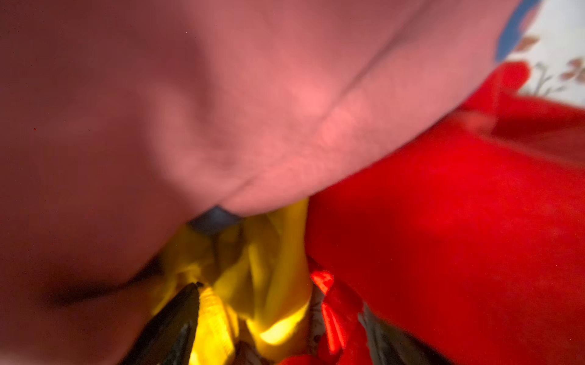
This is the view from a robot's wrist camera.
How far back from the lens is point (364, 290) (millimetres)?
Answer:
80 mm
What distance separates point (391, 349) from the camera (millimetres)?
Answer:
77 mm
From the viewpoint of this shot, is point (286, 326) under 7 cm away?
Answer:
nope
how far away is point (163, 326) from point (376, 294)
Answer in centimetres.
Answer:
7.4 cm
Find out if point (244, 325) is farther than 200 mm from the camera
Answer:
nope
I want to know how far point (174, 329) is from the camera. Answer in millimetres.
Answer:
69 mm
